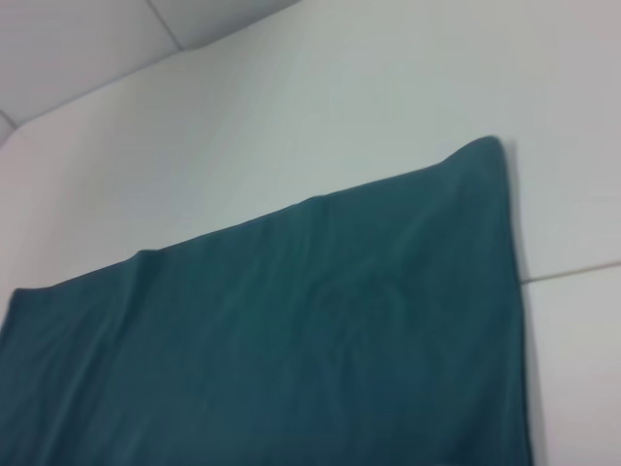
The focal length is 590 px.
### Is pixel 499,251 or pixel 169,216 the nearer one?
pixel 499,251

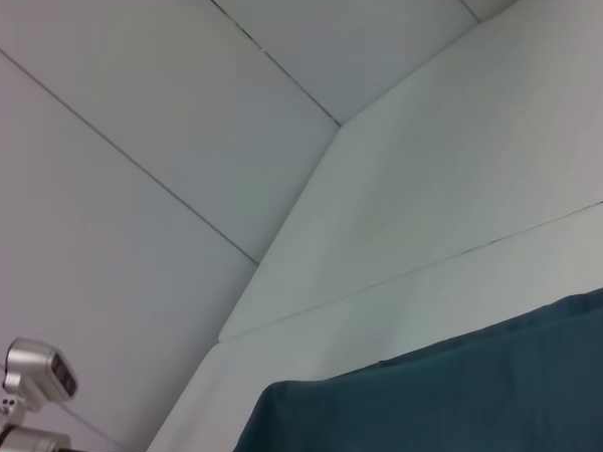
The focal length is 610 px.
### Is pixel 451,424 or pixel 475,22 the nearer one?
pixel 451,424

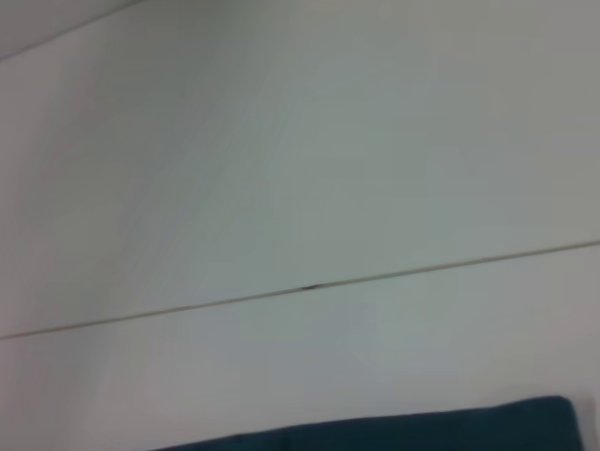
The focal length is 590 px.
### Is pixel 364,271 or pixel 194,206 the nearer one?
pixel 364,271

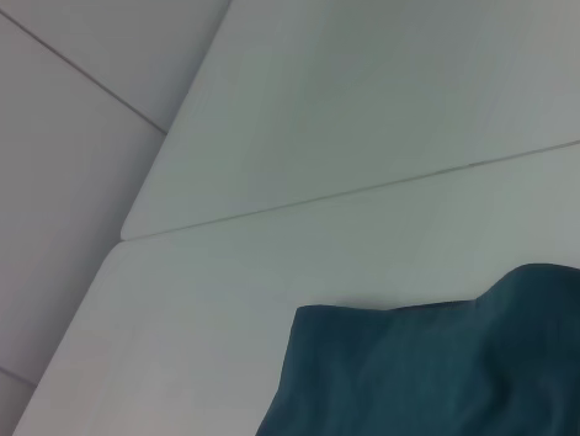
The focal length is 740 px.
### Is pixel 571,189 or pixel 346,205 the nearer one?
pixel 571,189

